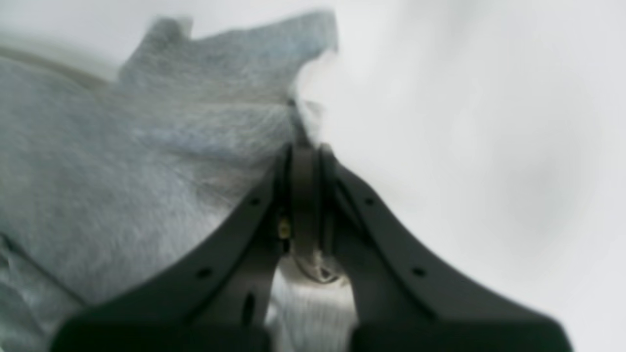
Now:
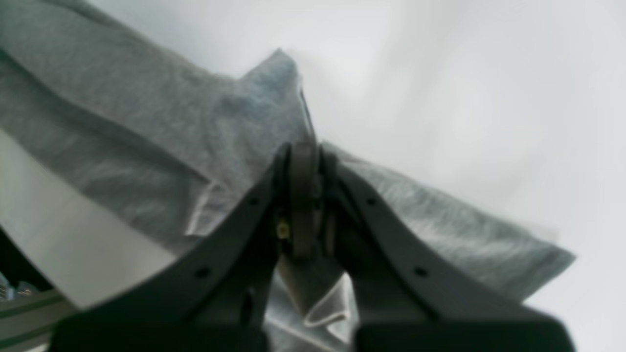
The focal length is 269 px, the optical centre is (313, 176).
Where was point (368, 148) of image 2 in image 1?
hidden
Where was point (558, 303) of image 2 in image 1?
out of view
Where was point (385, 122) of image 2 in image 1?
hidden
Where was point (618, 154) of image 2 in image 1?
[486, 231]
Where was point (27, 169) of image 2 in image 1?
out of view
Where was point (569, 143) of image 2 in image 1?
[428, 228]
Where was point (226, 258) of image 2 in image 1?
on the gripper
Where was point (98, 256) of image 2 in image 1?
out of view
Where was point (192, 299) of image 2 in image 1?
on the gripper
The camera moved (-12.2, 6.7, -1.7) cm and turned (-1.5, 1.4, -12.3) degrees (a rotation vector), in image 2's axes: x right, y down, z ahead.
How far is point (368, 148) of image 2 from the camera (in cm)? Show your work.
Same point in image 1: hidden, so can't triangulate
Depth by eye ≈ 20.1 cm
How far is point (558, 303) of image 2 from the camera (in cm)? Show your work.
Same point in image 1: out of view, so can't triangulate
Depth by eye ≈ 18.4 cm
